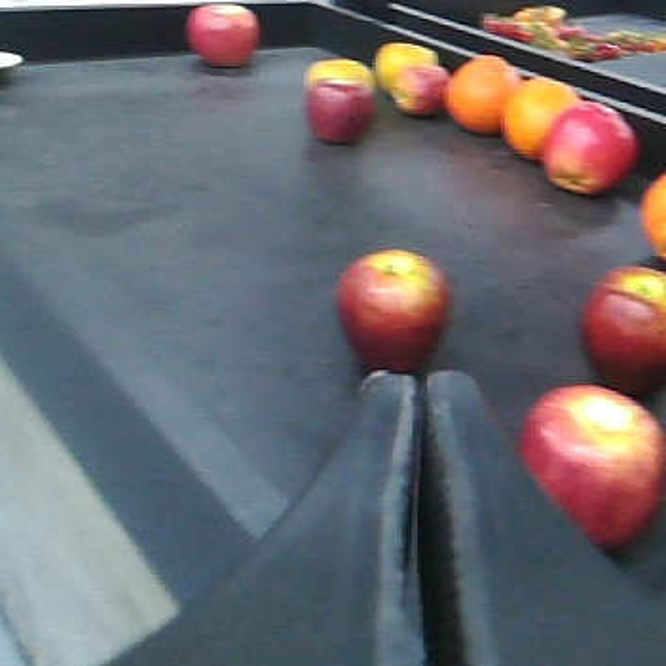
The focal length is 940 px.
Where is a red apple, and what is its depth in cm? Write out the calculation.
Position in the image: (594, 446)
Opposite edges: (541, 397), (655, 511)
Size in pixels = √((655 - 541)² + (511 - 397)²) = 161 px
Actual size ≈ 8.0 cm
Depth = focal length × actual size / size in pixels = 940 × 8.0 / 161 = 46.7 cm
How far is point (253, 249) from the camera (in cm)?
80.7
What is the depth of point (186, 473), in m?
0.433
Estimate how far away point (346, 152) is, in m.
1.073
